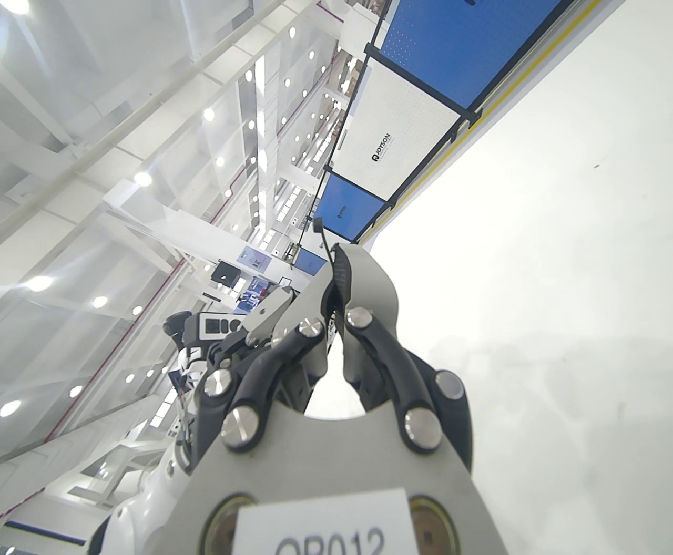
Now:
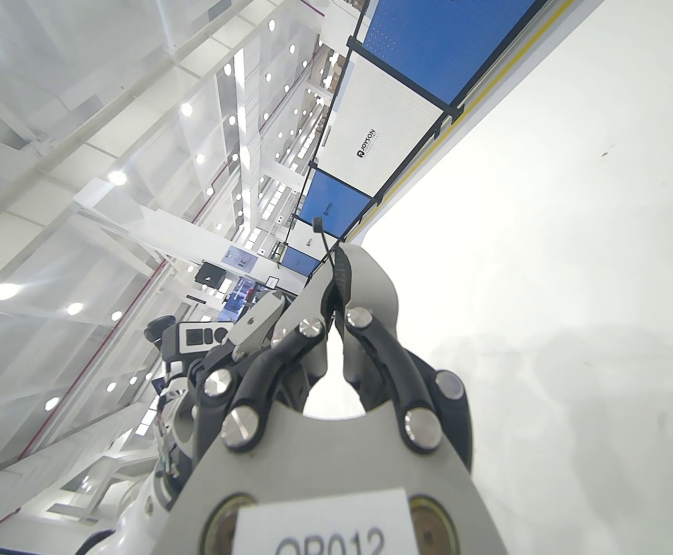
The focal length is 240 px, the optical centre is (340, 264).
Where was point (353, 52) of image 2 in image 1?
[371, 58]
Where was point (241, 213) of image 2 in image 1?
[256, 215]
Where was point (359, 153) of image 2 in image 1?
[374, 157]
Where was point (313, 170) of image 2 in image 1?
[328, 173]
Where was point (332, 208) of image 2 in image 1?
[345, 211]
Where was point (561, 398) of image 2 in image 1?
[547, 394]
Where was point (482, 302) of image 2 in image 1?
[482, 304]
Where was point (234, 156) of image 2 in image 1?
[252, 159]
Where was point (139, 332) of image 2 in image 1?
[157, 327]
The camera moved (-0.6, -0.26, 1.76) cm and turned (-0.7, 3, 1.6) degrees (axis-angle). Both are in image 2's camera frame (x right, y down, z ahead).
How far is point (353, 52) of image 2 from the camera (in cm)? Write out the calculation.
Same point in image 1: (371, 58)
Lens distortion: small
Corrected for the turn = (371, 58) rotated by (0.7, -3, -1.6) degrees = (353, 53)
Shift in y = 53 − 52 = 1 px, too small to triangulate
Depth by eye ≈ 189.1 cm
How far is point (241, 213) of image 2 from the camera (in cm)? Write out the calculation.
Same point in image 1: (256, 215)
Lens distortion: small
Corrected for the turn = (256, 215) rotated by (0.7, -3, -1.6) degrees = (240, 214)
Shift in x = 240 − 241 = -1 px, too small to triangulate
Depth by eye ≈ 649.8 cm
